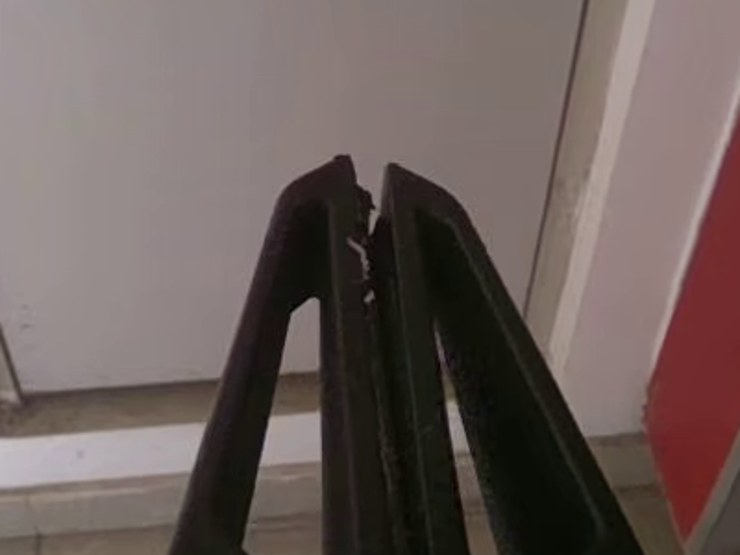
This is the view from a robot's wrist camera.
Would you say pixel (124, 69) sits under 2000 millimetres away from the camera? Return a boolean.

true

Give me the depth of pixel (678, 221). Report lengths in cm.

106.5

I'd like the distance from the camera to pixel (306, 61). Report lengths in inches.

36.6

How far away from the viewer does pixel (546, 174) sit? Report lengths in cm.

105.9

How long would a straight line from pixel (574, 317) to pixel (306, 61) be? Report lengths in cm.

38.9

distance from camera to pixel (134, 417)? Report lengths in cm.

120.8

